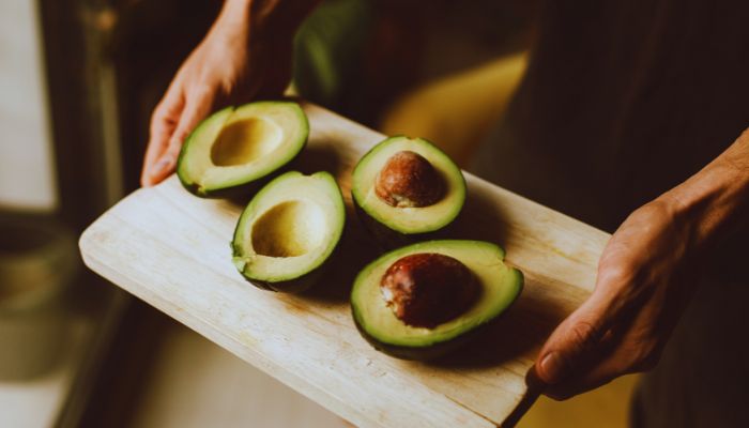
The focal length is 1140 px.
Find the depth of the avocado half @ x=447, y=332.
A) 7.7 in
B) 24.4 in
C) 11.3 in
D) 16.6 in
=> B) 24.4 in
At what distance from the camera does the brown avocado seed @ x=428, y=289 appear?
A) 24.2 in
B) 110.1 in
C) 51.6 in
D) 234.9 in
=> A) 24.2 in
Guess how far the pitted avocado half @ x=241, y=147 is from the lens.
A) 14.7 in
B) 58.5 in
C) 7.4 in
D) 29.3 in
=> D) 29.3 in
